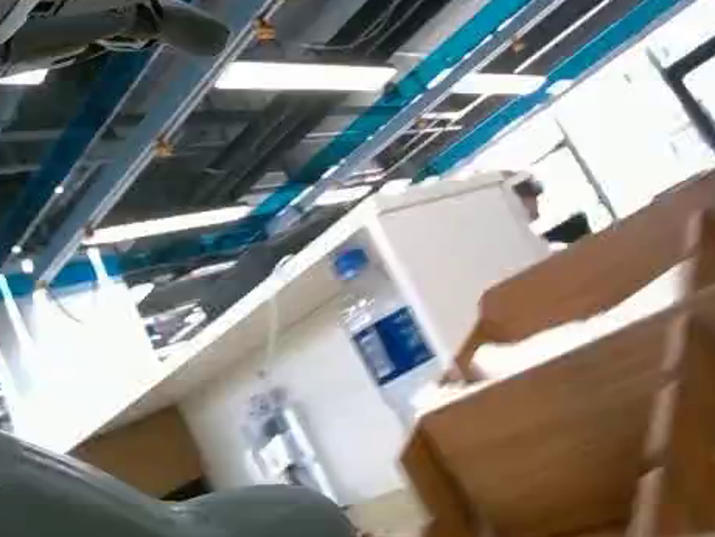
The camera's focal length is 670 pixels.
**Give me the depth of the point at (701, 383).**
It's roughly 16.6 cm from the lens.

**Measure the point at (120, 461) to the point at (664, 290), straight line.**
Close to 92.4 cm.

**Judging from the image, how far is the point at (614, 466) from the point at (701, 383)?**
I'd say 4.7 cm.

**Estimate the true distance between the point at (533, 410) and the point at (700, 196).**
Looks like 8.5 cm.

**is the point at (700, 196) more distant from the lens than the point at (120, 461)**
No.

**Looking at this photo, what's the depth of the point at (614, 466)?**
20.1 cm from the camera.

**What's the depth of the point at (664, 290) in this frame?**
20.1 cm from the camera.

